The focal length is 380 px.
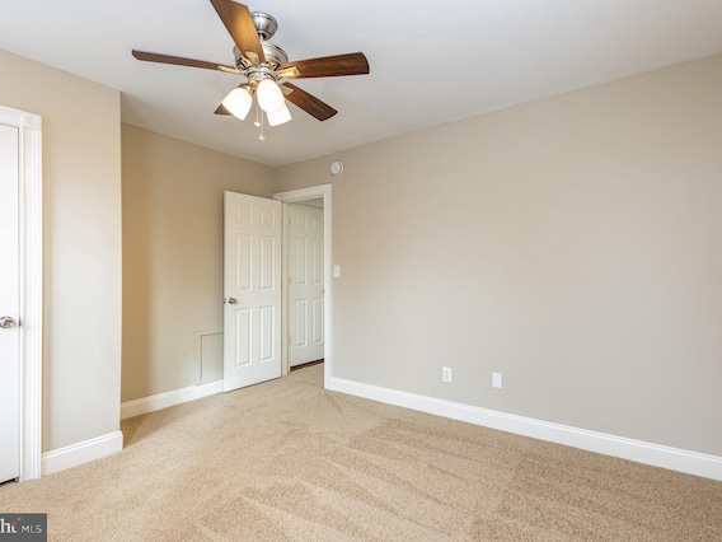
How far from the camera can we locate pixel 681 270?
229 centimetres

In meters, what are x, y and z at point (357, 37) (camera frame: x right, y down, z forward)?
(-0.02, -1.27, 2.07)

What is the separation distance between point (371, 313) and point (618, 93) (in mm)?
2557

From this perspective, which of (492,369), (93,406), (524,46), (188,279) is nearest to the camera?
(524,46)

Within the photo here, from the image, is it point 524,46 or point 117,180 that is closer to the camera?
point 524,46

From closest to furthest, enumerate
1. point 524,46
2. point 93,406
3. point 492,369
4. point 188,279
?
point 524,46 → point 93,406 → point 492,369 → point 188,279

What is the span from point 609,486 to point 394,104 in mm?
2817

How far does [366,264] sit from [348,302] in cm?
44

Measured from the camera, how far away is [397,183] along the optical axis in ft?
11.6

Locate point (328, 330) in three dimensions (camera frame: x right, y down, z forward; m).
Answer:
(-0.34, 0.62, 4.00)

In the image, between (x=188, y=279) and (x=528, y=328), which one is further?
(x=188, y=279)

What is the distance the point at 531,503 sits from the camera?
6.53 feet

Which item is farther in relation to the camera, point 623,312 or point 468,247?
point 468,247

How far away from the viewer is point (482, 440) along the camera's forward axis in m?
2.74

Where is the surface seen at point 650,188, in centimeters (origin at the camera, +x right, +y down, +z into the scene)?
(183, -52, 238)

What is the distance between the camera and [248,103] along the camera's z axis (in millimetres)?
1947

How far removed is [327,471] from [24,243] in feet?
7.34

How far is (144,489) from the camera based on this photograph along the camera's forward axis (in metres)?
2.15

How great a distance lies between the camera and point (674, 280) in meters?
2.31

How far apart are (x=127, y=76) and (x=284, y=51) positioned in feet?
3.79

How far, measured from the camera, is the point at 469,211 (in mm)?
3125

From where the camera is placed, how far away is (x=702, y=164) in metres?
2.23

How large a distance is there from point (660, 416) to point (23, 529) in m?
3.51
